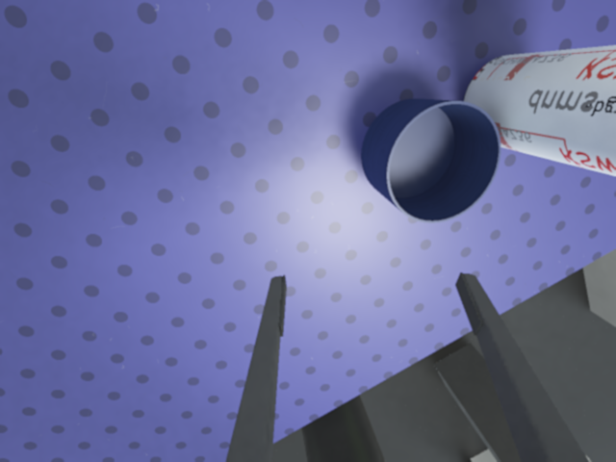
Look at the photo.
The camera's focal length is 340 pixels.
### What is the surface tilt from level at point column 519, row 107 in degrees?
Approximately 90°.

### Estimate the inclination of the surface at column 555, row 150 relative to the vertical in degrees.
Approximately 1°.

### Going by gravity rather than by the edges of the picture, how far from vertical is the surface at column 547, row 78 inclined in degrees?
Approximately 0°.

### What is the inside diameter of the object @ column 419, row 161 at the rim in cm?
Approximately 6.4 centimetres.

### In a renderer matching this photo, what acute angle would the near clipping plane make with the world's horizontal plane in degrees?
Approximately 26°.

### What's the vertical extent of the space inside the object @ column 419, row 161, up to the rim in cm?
Approximately 4.2 centimetres.

